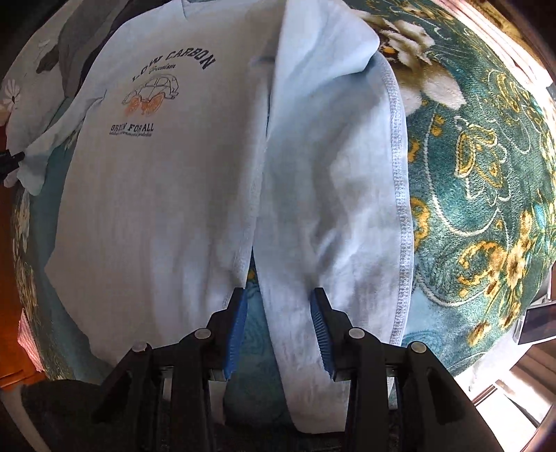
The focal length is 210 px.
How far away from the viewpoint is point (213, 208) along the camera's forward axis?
0.135 m

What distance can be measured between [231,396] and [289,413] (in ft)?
0.165

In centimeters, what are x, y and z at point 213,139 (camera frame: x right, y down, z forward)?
(-4.5, -7.0, 13.4)

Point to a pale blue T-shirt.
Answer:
(156, 195)

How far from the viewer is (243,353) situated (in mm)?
136

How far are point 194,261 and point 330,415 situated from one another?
15.9 centimetres

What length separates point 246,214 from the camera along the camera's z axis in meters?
0.127

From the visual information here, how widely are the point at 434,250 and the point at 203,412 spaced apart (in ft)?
0.482

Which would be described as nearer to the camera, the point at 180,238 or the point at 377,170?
the point at 377,170

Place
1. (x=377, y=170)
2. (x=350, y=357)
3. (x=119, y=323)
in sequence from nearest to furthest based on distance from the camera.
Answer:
(x=350, y=357) → (x=377, y=170) → (x=119, y=323)

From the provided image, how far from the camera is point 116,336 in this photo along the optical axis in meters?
0.160

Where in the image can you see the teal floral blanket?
(487, 195)

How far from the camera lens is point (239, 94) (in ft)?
0.426

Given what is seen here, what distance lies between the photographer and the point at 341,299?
0.118 m

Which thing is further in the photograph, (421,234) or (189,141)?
(189,141)

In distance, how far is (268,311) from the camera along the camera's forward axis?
127 mm

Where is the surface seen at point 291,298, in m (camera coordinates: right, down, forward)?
(0.008, 0.036, 0.124)

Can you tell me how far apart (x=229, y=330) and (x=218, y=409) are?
13.0 centimetres

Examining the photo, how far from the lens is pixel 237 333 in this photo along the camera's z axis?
8.9 centimetres
